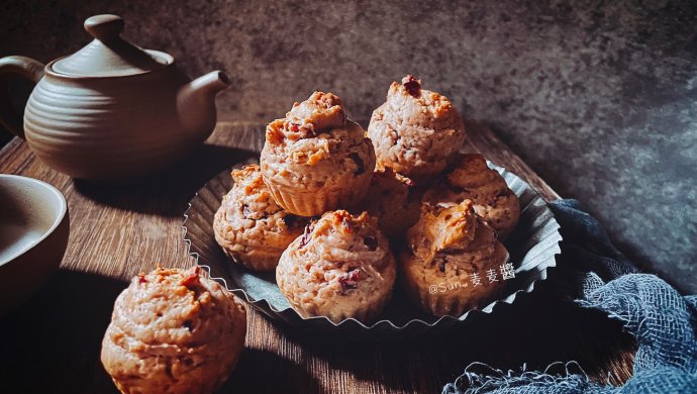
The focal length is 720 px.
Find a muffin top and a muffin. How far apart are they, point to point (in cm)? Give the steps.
Muffin top: pixel (174, 313), depth: about 32.6 cm
Muffin: pixel (316, 158), depth: about 38.2 cm
Offset in the image plane: about 9.6 cm
Depth offset = 38.2 - 32.6 = 5.6 cm
Distance = sqrt(offset in the image plane^2 + depth offset^2) = sqrt(9.6^2 + 5.6^2) = 11.1 cm
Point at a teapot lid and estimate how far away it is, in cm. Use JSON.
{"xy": [109, 53], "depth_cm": 49.5}
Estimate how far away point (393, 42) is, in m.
0.679
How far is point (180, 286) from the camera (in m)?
0.334
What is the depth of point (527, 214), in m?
0.461
